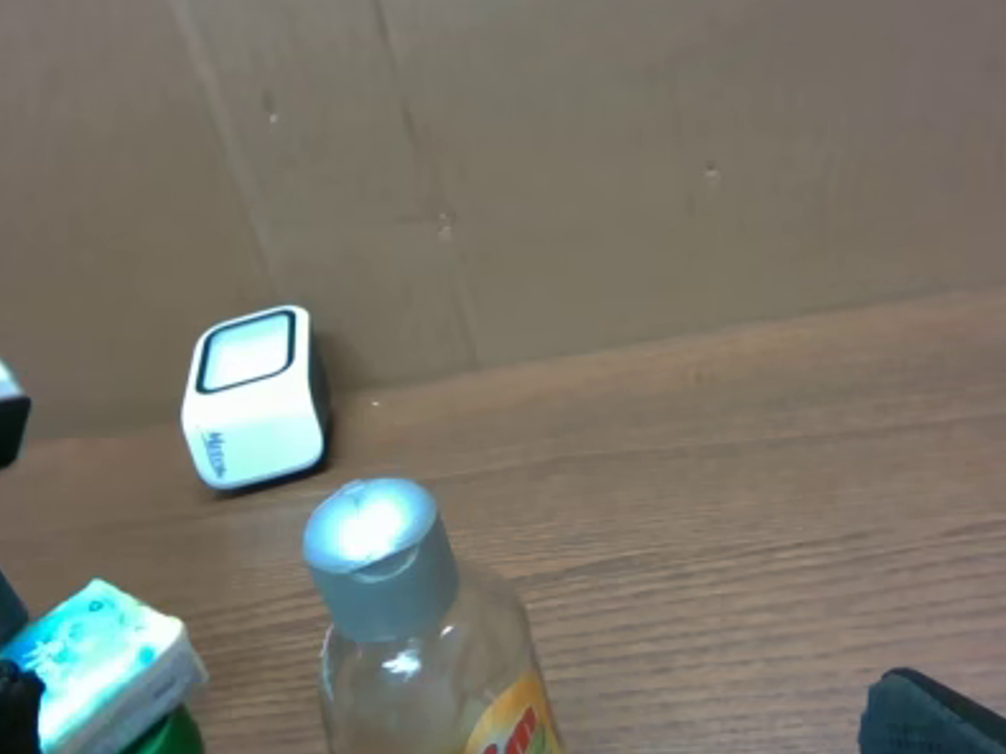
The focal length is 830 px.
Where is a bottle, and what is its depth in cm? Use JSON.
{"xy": [439, 722], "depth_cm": 18.5}
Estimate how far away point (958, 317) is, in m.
0.523
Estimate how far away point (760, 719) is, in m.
0.301
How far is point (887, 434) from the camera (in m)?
0.433
